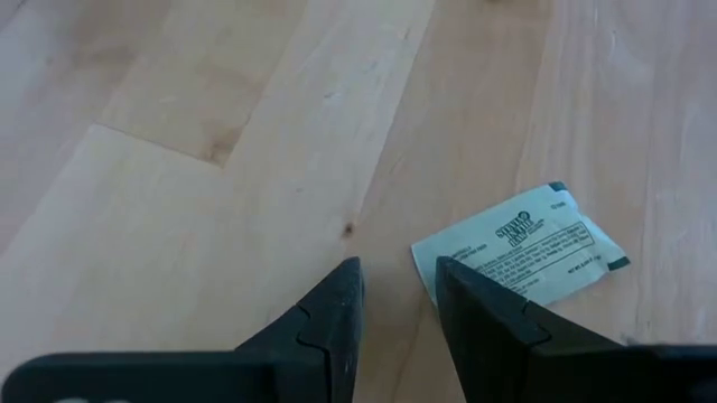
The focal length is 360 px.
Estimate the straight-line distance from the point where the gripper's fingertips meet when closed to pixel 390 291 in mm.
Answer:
11

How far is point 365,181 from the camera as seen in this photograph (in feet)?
0.356

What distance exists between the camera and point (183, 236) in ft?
0.325

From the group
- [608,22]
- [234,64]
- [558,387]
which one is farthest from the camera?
[608,22]

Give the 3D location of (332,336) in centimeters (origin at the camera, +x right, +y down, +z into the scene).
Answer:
(-0.5, 2.3, 6.3)

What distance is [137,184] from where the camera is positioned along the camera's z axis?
102mm

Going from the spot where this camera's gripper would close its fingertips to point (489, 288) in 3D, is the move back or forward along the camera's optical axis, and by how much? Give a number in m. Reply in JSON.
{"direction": "back", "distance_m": 0.027}

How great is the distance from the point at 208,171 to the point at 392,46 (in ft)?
0.238

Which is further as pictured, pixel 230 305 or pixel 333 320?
pixel 230 305

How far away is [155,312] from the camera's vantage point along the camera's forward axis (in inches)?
3.67

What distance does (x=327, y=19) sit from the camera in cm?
12.3

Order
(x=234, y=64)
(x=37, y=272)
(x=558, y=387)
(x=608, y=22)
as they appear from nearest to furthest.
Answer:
(x=558, y=387)
(x=37, y=272)
(x=234, y=64)
(x=608, y=22)

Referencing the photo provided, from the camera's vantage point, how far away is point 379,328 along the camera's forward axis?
0.097 meters

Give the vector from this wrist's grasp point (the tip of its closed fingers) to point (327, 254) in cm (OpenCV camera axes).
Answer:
(-2.0, -0.5, -0.8)

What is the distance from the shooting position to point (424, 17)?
12.7 centimetres

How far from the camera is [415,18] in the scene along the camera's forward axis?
0.415 feet

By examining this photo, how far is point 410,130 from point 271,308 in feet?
0.220

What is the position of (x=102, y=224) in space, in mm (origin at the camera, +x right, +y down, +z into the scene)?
(-70, 5, 98)

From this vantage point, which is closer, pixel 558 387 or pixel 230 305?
pixel 558 387

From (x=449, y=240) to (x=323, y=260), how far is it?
3.7 centimetres

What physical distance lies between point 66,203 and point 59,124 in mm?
24

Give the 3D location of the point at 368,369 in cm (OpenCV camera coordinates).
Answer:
(0.2, 4.3, 9.4)

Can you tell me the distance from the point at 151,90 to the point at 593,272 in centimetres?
14.4

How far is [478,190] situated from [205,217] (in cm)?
8.1

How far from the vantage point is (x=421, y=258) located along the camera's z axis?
0.104 m

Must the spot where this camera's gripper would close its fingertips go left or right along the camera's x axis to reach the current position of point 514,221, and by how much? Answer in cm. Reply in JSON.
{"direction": "right", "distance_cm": 3.6}

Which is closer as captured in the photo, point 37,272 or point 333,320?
point 333,320
